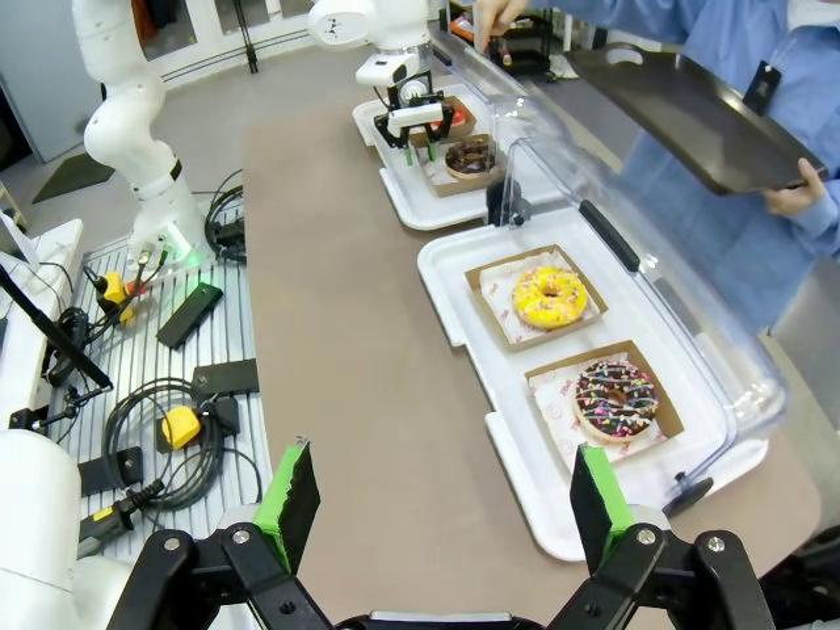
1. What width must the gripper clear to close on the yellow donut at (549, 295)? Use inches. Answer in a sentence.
A grasp on the yellow donut at (549, 295) requires a jaw opening of about 3.7 in.
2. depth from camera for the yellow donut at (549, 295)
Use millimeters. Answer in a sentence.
Seen from the camera, the yellow donut at (549, 295) lies at a depth of 593 mm.
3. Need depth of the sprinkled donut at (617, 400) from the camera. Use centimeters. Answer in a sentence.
The camera sees the sprinkled donut at (617, 400) at a depth of 47.8 cm.
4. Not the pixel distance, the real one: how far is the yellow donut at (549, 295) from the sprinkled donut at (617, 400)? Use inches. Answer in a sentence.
The distance separating the yellow donut at (549, 295) and the sprinkled donut at (617, 400) is roughly 6.8 in.
